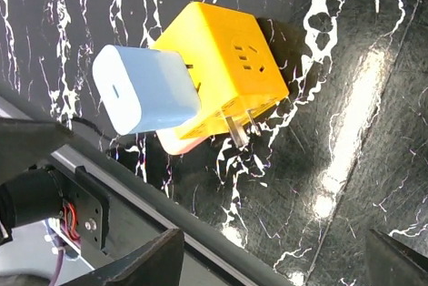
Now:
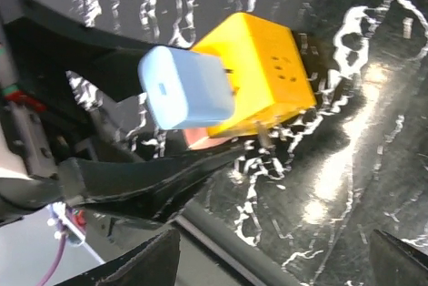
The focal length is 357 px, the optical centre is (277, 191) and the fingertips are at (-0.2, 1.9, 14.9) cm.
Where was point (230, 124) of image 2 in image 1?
[197, 122]
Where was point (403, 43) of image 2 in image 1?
[374, 18]
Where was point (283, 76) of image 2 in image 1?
[248, 67]
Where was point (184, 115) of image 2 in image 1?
[139, 117]
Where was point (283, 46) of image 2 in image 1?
[248, 35]
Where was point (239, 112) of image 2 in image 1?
[204, 109]
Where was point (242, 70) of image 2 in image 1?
[202, 64]
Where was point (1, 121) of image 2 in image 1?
out of view
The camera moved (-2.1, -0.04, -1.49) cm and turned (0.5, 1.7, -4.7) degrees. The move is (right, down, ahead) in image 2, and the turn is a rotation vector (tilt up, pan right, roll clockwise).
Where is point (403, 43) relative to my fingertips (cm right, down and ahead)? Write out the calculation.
Match in image 1: (374, 18)
Lens distortion: small
Without the rotation = (374, 18) rotated by (-0.5, -1.7, 4.7) degrees = (376, 31)
Disparity in x = 376 - 403 = -27 px
Pixels from centre = 376 - 277 = 99 px
Depth = (focal length × move right - pixels from centre × move ahead) / disparity = (357 × (-2.1) - 99 × (-1.49)) / (-27) = (-749.7 - (-147.51)) / (-27) = -602.19 / (-27) = 22.3 cm
Right of the camera = (x - centre x) × depth / focal length = (403 - 277) × 22.3 / 357 = 7.9 cm
Down from the camera = (y - centre y) × depth / focal length = (43 - 191) × 22.3 / 357 = -9.2 cm
From the fingertips = (right, down, depth) - fingertips = (7.9, -9.2, 22.3) - (-0.2, 1.9, 14.9) = (8.1, -11.1, 7.4) cm
Would closing now pinch that exact spot? no
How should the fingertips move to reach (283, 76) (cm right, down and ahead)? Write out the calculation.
Match in image 1: (248, 67)
Lens distortion: small
Without the rotation = (248, 67) rotated by (-0.5, -1.7, 4.7) degrees = (248, 68)
Disparity in x = 248 - 283 = -35 px
Pixels from centre = 248 - 277 = -29 px
Depth = (focal length × move right - pixels from centre × move ahead) / disparity = (357 × (-2.1) - (-29) × (-1.49)) / (-35) = (-749.7 - 43.21) / (-35) = -792.91 / (-35) = 22.7 cm
Right of the camera = (x - centre x) × depth / focal length = (283 - 277) × 22.7 / 357 = 0.4 cm
Down from the camera = (y - centre y) × depth / focal length = (76 - 191) × 22.7 / 357 = -7.3 cm
From the fingertips = (right, down, depth) - fingertips = (0.4, -7.3, 22.7) - (-0.2, 1.9, 14.9) = (0.6, -9.2, 7.8) cm
Would closing now pinch that exact spot? no
